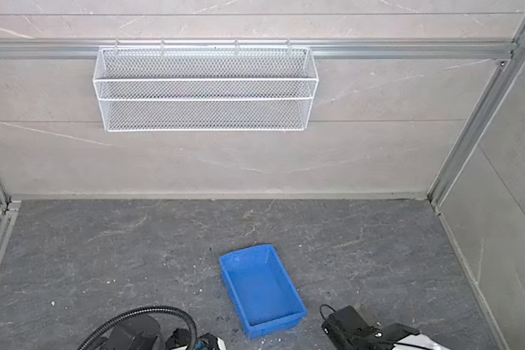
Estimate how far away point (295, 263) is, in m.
1.099
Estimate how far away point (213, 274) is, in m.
1.075
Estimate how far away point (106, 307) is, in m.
1.021
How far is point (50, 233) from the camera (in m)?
1.157
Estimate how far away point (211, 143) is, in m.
1.136
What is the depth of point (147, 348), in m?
0.647
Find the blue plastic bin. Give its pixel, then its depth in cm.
(266, 298), 104.1 cm
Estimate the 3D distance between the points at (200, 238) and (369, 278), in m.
0.417
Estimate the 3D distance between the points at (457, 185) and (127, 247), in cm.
88.1
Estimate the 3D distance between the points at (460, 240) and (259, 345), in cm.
64.7
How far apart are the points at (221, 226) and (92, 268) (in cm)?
34.0
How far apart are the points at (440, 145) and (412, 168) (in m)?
0.089
